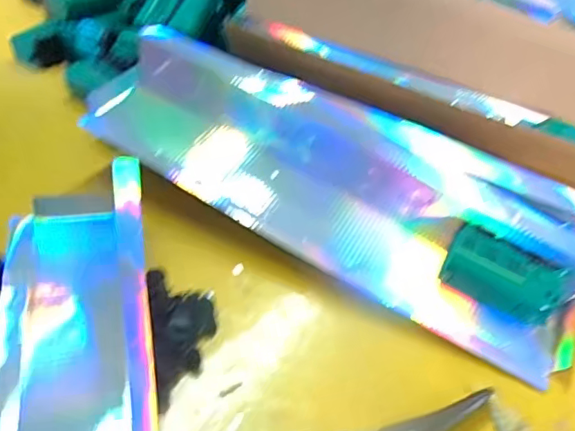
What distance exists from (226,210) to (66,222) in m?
0.139

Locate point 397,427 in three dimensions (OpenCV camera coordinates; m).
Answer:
(0.074, 0.143, 0.341)

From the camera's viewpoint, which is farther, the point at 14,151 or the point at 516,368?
the point at 14,151

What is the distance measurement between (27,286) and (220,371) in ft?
0.530

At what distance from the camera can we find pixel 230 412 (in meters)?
0.362

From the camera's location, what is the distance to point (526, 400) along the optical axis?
1.274 ft

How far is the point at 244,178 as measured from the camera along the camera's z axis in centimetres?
48.7

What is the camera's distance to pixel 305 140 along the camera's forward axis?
0.500 metres

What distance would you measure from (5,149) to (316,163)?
35.1 centimetres

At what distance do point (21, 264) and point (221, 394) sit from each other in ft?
0.618

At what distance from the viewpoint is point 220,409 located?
0.361 meters

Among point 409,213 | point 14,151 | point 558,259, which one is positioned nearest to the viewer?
point 558,259

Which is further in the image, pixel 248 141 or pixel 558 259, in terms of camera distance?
pixel 248 141

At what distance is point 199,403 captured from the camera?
0.358 metres

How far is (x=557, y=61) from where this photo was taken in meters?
0.582

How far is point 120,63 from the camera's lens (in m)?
0.614

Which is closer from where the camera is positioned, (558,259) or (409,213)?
(558,259)

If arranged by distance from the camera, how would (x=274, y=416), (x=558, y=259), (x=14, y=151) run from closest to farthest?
(x=274, y=416)
(x=558, y=259)
(x=14, y=151)

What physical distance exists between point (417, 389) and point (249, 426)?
13.3cm

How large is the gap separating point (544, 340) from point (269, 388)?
22.6 cm

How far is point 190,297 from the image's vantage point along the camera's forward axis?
418 millimetres

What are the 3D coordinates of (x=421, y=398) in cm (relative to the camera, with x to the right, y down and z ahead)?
(10.3, 14.0, 38.9)

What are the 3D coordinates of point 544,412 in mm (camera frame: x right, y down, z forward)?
(195, 149, 386)
